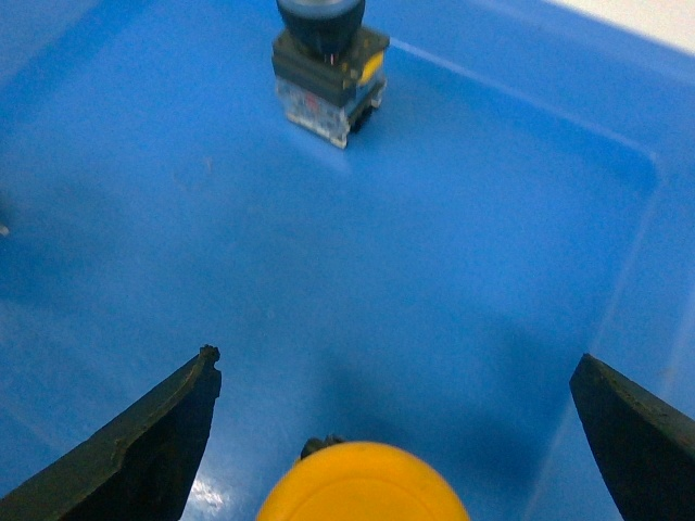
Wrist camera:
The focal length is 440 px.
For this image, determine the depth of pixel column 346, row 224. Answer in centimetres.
Approx. 17.2 centimetres

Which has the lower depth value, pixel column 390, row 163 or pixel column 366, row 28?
Pixel column 366, row 28

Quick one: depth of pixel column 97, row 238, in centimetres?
Approx. 17.3 centimetres

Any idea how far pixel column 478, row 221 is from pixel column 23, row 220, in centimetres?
Approx. 18.3 centimetres

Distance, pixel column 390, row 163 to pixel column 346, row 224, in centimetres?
Approx. 3.3 centimetres

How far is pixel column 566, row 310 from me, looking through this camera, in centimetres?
Approx. 15.7 centimetres

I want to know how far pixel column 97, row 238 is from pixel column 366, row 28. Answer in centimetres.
Approx. 13.0 centimetres

